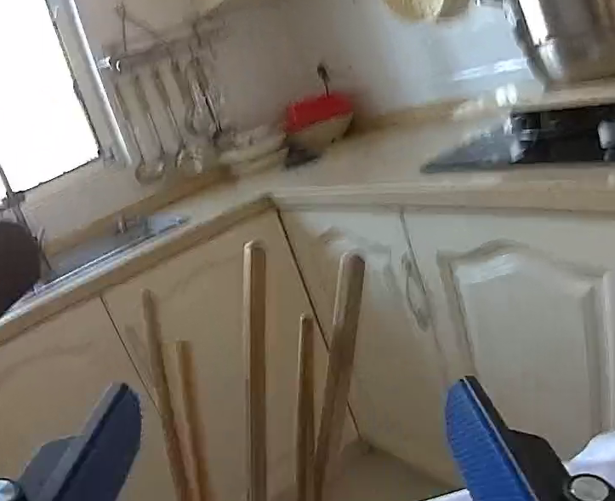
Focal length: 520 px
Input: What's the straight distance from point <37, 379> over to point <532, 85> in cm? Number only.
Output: 106.2
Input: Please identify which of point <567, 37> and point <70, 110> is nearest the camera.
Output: point <567, 37>
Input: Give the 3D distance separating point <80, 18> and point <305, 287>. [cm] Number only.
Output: 108.7
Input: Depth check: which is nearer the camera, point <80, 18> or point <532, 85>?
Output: point <532, 85>
